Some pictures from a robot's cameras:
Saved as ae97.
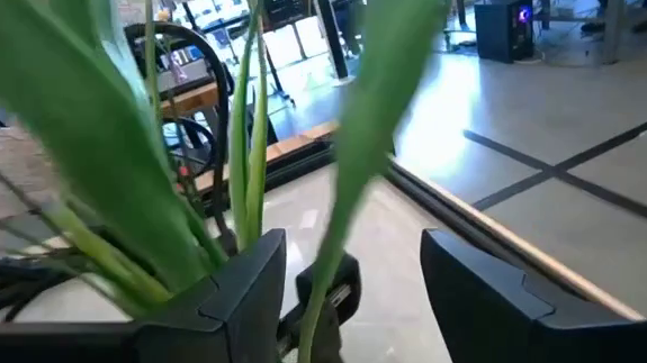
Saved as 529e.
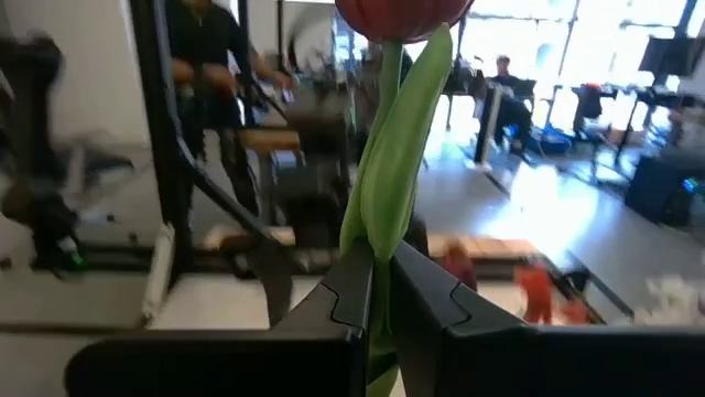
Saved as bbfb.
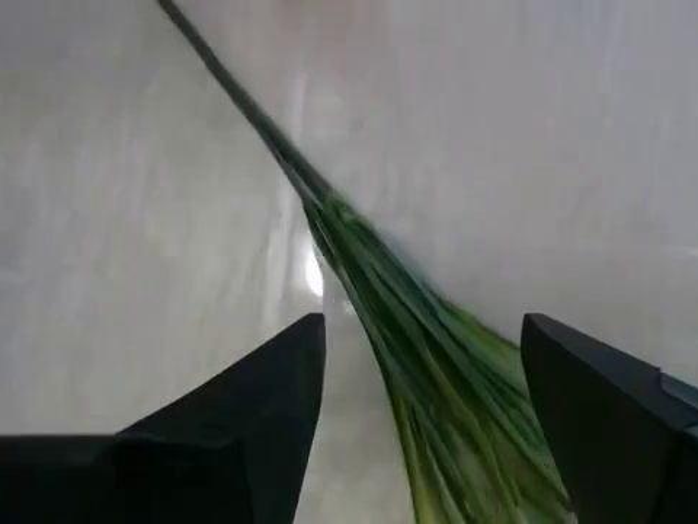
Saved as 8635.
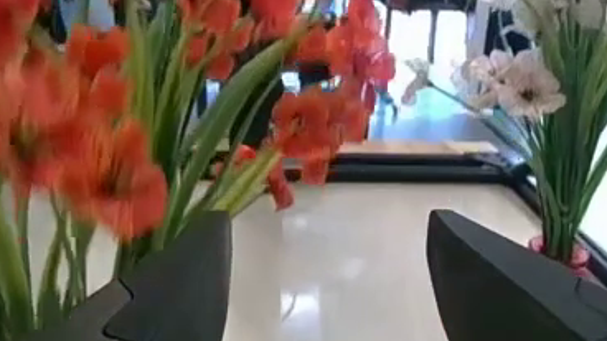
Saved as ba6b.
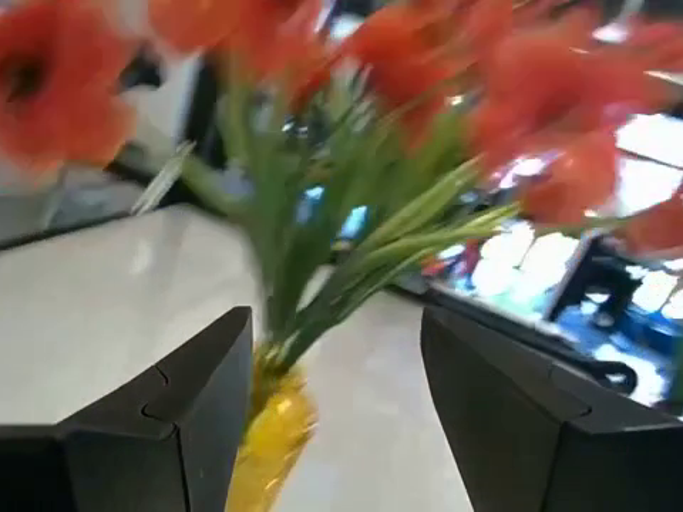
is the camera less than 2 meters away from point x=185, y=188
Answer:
Yep
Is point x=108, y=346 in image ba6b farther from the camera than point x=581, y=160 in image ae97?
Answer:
Nope
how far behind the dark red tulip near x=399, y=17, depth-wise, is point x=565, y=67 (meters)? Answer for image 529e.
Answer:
Around 4.25 meters
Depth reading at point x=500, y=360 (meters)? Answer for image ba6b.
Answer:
Around 0.08 meters
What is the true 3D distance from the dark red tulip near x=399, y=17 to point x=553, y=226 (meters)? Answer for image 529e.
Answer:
Around 3.07 meters
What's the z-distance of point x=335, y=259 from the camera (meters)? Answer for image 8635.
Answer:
Around 0.56 meters
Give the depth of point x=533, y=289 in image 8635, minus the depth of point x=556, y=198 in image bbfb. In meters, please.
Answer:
-0.09 meters
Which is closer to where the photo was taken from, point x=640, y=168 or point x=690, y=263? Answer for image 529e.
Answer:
Point x=690, y=263
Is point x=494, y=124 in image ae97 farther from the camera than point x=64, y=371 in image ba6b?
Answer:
Yep
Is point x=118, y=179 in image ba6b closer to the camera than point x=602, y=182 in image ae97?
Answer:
Yep
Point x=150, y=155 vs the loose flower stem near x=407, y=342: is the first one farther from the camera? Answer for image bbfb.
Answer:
Yep
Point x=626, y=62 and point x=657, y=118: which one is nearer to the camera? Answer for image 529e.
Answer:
Point x=657, y=118
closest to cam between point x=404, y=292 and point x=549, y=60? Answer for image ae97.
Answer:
Point x=404, y=292
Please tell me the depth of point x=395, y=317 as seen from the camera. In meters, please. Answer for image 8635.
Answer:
Around 0.48 meters
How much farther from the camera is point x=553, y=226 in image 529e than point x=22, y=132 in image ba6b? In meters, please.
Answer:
2.65 meters
